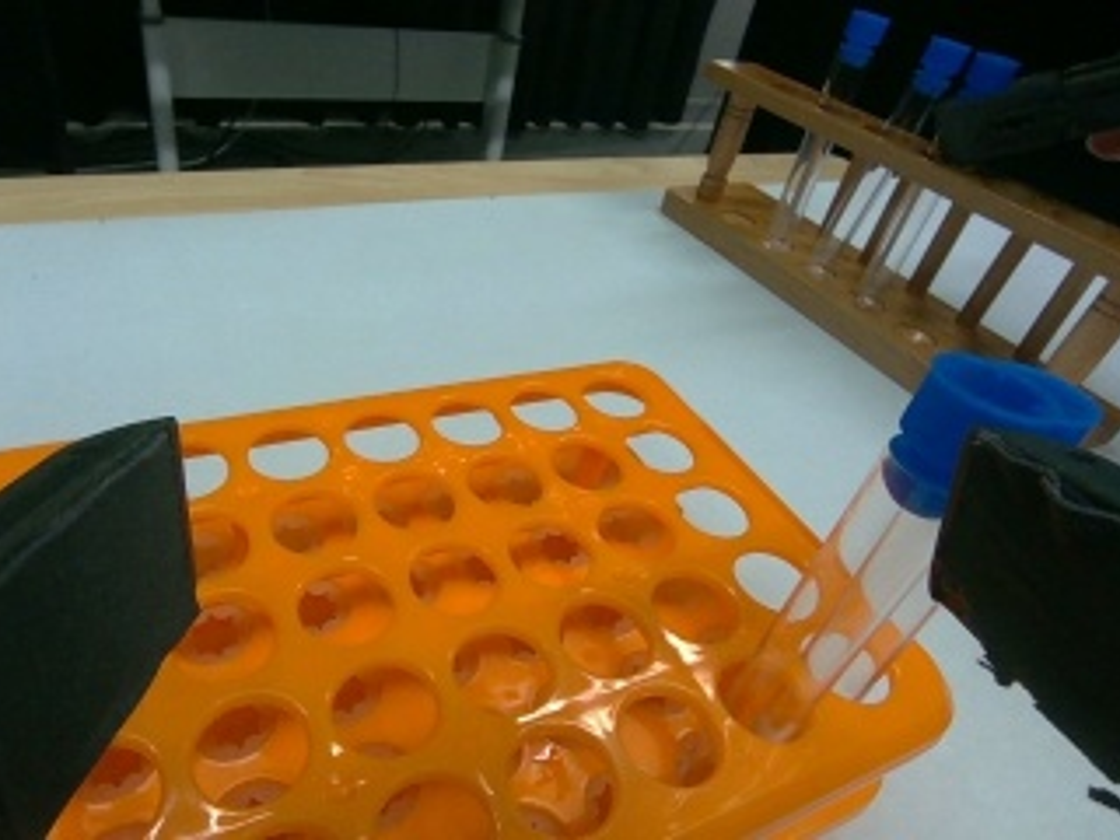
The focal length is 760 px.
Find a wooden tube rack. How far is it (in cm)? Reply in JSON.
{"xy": [901, 330], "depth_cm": 35.2}
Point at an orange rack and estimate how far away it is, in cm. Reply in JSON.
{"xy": [498, 551], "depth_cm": 16.1}
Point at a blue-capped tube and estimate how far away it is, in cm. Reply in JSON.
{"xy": [806, 166], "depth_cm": 37.7}
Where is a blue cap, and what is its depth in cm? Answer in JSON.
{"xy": [981, 393], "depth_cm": 9.2}
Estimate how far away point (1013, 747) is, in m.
0.20
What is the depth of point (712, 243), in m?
0.42
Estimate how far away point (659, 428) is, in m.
0.21
